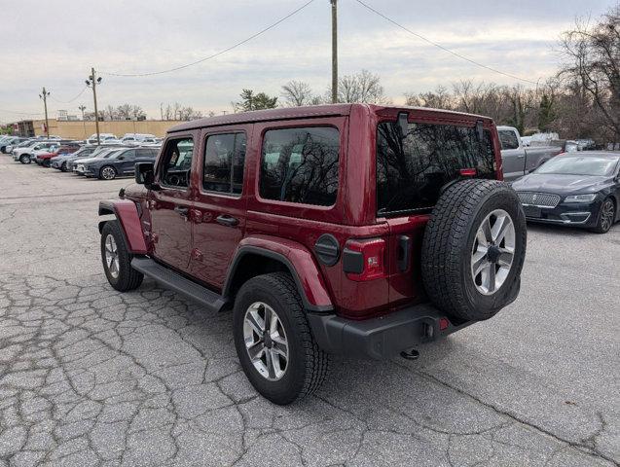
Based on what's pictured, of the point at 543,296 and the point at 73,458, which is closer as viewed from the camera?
the point at 73,458

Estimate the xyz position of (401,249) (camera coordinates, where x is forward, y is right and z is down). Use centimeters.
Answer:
(265, 53, 9)

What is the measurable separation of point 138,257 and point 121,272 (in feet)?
1.10

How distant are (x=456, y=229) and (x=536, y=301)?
2.91 metres

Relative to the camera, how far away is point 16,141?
5072cm

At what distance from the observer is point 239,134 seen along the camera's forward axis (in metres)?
3.38

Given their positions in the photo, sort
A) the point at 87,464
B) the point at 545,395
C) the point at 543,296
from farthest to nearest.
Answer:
the point at 543,296 → the point at 545,395 → the point at 87,464

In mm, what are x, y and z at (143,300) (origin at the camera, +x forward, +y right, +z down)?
(4957, -1799, 721)

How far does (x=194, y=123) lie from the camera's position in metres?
3.99

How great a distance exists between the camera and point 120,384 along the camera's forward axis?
3.23 m

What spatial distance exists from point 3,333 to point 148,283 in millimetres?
1623

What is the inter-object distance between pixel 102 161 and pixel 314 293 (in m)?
21.8

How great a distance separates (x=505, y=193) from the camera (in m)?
2.77

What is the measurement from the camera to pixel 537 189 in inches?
332

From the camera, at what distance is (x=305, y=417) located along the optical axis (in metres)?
2.85

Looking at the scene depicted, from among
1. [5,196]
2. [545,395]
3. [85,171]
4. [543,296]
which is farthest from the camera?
[85,171]

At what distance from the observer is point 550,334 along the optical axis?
406cm

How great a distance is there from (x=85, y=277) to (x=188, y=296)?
281cm

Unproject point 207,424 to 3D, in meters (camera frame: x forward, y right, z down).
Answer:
(2.77, -0.62, 1.15)

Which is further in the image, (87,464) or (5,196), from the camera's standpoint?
(5,196)

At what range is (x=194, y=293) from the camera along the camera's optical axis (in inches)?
147

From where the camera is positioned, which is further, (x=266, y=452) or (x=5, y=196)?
(x=5, y=196)

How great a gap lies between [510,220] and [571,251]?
16.3 feet
